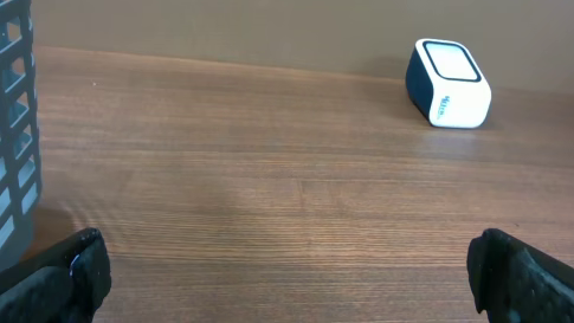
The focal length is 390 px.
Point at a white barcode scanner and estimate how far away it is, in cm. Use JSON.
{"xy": [447, 84], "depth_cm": 51.2}
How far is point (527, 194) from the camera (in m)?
0.43
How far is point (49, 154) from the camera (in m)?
0.37
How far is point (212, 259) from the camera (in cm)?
29.6
